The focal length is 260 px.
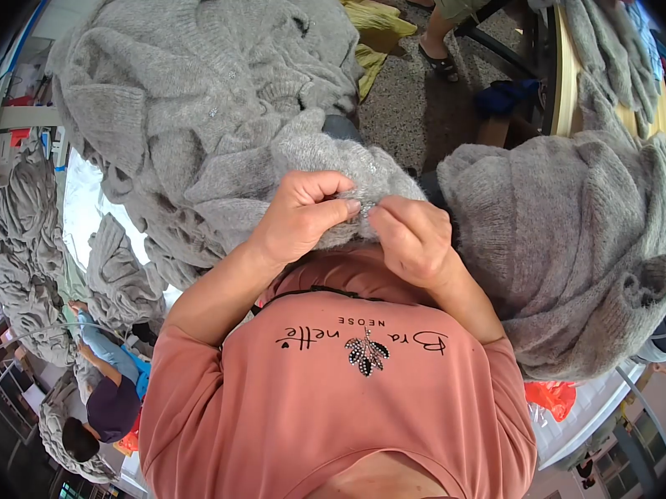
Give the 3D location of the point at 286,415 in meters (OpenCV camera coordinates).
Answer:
(-0.034, 0.121, 0.156)

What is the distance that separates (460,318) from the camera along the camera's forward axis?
261 mm

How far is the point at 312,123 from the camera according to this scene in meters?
0.40

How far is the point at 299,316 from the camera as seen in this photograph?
0.22 m

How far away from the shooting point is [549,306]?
0.24 meters

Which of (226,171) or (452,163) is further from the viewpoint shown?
(452,163)

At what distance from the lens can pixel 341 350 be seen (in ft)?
0.67

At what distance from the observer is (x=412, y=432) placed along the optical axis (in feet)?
0.50

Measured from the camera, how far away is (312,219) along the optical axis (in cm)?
19.9

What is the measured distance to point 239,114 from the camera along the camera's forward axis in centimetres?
34.4

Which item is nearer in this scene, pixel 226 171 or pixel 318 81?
pixel 226 171

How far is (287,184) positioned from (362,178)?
97 mm

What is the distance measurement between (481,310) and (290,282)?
25.1cm

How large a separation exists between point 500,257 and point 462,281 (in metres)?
0.09

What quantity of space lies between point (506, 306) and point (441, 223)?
24.1 centimetres

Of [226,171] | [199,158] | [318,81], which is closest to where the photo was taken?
[226,171]

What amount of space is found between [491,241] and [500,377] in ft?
0.58

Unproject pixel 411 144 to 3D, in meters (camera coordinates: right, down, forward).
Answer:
(0.312, -0.418, 0.923)

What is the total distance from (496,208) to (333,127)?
315 mm

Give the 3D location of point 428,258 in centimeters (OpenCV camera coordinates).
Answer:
(7.5, 0.7, 19.2)

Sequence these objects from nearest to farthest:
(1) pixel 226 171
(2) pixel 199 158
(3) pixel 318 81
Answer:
(1) pixel 226 171
(2) pixel 199 158
(3) pixel 318 81

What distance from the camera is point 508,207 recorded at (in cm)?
27.3
